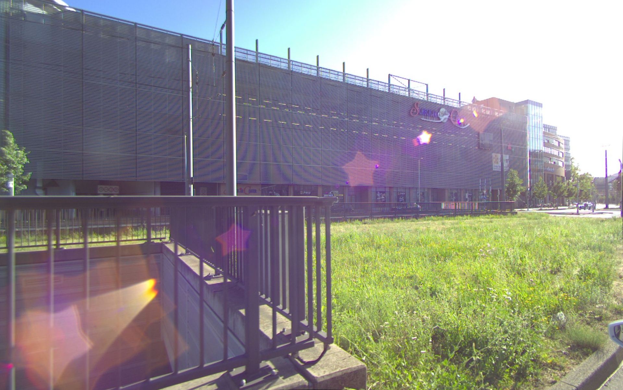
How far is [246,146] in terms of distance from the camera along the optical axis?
152 ft

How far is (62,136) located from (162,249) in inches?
1477

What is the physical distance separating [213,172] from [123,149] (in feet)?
35.8

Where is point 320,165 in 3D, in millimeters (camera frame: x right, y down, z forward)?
(1054, -5079, 53158)

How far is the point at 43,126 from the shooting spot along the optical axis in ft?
114

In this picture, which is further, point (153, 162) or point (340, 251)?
point (153, 162)

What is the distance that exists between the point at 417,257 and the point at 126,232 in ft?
44.8

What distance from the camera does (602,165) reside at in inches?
2497

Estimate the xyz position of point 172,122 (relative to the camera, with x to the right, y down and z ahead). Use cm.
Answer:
(-1846, -943, 4163)

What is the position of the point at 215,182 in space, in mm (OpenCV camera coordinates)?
(-14120, -2121, 46124)

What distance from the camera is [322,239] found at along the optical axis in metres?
10.3

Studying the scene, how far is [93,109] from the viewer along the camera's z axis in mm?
38255

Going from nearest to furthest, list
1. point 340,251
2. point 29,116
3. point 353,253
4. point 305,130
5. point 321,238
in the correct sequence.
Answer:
point 353,253 < point 340,251 < point 321,238 < point 29,116 < point 305,130

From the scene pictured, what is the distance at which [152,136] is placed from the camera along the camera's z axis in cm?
4032

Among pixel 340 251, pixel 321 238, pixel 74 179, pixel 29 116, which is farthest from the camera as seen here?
pixel 74 179

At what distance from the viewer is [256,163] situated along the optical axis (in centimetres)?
4721

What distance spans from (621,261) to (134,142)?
144 ft

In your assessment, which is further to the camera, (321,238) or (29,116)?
(29,116)

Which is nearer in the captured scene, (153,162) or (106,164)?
(106,164)

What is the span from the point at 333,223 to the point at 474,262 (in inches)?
509

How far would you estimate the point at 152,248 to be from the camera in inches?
336

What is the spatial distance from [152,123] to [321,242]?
37953 mm

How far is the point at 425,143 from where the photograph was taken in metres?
66.6
